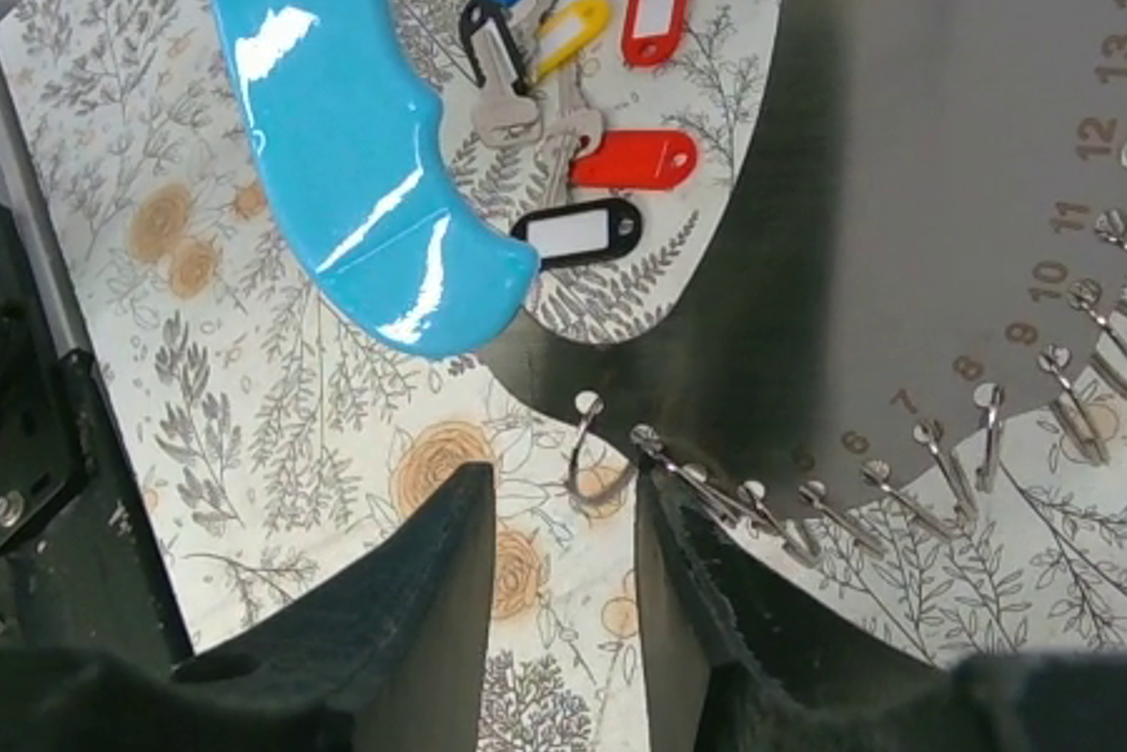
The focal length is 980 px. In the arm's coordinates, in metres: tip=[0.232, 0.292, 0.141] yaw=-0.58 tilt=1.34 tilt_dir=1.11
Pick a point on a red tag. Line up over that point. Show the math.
Red tag: at (639, 159)
Spot straight below the gripper: (793, 631)
Offset right in the image ≈ -0.036 m
Offset up in the image ≈ 0.158 m
Image right, in the arm's axes = (cos(yaw), sin(yaw)) = (cos(-0.58), sin(-0.58)) = (0.836, -0.548)
Image up, in the arm's axes = (-sin(yaw), cos(yaw)) = (0.548, 0.836)
Move = offset right * image right + offset up * image up = -0.036 * (0.836, -0.548) + 0.158 * (0.548, 0.836) = (0.056, 0.152) m
Goal = tip + move = (0.232, 0.292) + (0.056, 0.152) = (0.288, 0.444) m
Length of the move = sqrt(0.056^2 + 0.152^2) = 0.162 m
Lined up before moving (within 0.02 m)? 0.162 >= 0.02, so no
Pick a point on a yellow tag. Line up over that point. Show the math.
Yellow tag: at (567, 31)
Spot straight below the gripper: (793, 631)
Offset right in the image ≈ -0.063 m
Offset up in the image ≈ 0.224 m
Image right, in the arm's axes = (cos(yaw), sin(yaw)) = (cos(-0.58), sin(-0.58)) = (0.836, -0.548)
Image up, in the arm's axes = (-sin(yaw), cos(yaw)) = (0.548, 0.836)
Move = offset right * image right + offset up * image up = -0.063 * (0.836, -0.548) + 0.224 * (0.548, 0.836) = (0.070, 0.222) m
Goal = tip + move = (0.232, 0.292) + (0.070, 0.222) = (0.302, 0.514) m
Length of the move = sqrt(0.070^2 + 0.222^2) = 0.233 m
Lined up before moving (within 0.02 m)? 0.233 >= 0.02, so no
